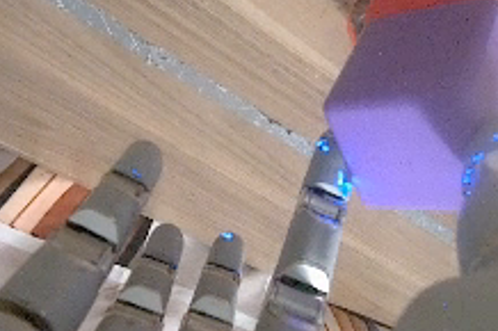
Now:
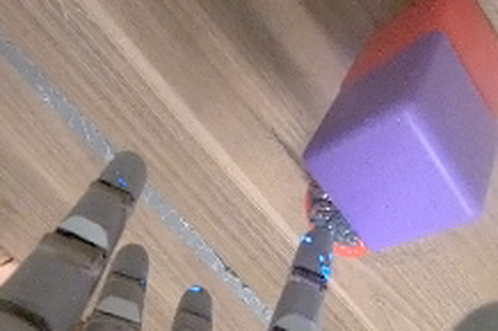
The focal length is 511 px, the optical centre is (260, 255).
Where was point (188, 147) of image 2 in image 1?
[214, 11]
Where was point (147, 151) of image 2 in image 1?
[171, 30]
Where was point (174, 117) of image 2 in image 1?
out of view
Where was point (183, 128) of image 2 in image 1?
out of view
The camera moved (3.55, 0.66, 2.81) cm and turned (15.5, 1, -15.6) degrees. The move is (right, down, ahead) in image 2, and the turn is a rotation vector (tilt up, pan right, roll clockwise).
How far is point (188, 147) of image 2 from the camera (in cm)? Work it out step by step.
Match in image 1: (214, 11)
Lens distortion: small, but non-square pixels can throw off triangulation
Depth ~ 30.0 cm
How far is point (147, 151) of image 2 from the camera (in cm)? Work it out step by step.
Match in image 1: (171, 30)
Lens distortion: small, but non-square pixels can throw off triangulation
Depth ~ 31.9 cm
